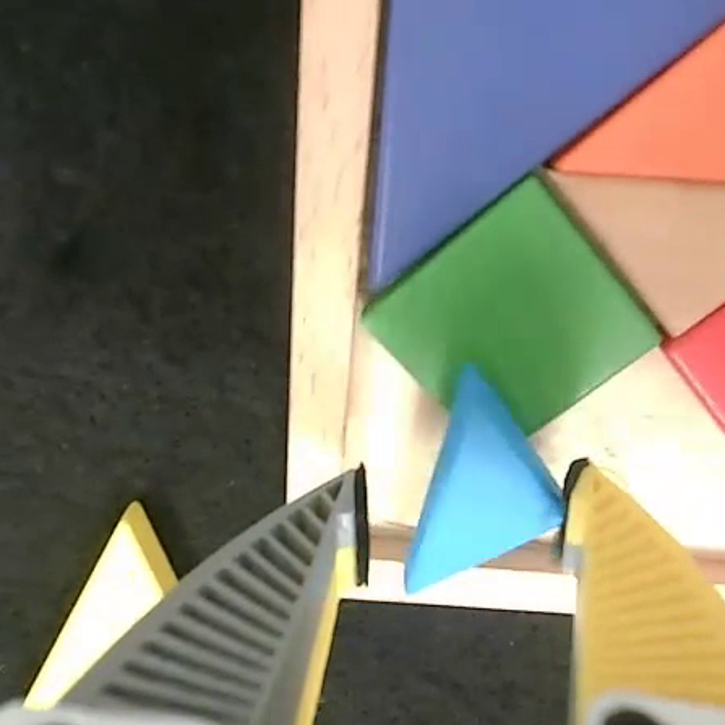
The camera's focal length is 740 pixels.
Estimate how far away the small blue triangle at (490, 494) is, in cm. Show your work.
Physical size ≈ 2.2 cm
Edges: (431, 477), (562, 515)
Size in pixels = sqrt((562 - 431)^2 + (515 - 477)^2) = 136 px
Depth = focal length * physical size / size in pixels = 740 * 2.2 / 136 = 12.0 cm
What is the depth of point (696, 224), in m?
0.117
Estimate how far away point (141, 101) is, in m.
0.113
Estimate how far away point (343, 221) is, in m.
0.116
